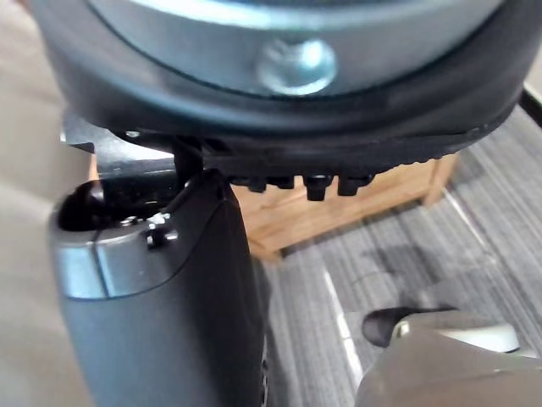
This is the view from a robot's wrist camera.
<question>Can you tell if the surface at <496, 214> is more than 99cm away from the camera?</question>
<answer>No</answer>
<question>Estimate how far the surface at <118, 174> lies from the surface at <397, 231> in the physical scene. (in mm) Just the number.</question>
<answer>672</answer>
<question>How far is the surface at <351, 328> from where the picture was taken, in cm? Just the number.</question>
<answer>60.5</answer>
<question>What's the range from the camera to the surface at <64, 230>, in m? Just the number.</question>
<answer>0.052</answer>
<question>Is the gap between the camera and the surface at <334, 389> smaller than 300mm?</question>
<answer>No</answer>
